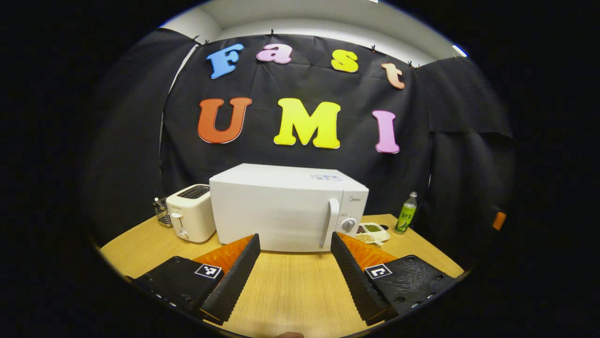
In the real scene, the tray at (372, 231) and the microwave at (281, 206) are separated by 16.5 inches, point to point.
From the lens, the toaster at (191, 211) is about 12.4 inches away.
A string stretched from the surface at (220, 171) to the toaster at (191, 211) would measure 16.5 inches.
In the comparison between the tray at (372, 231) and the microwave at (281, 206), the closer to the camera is the microwave.
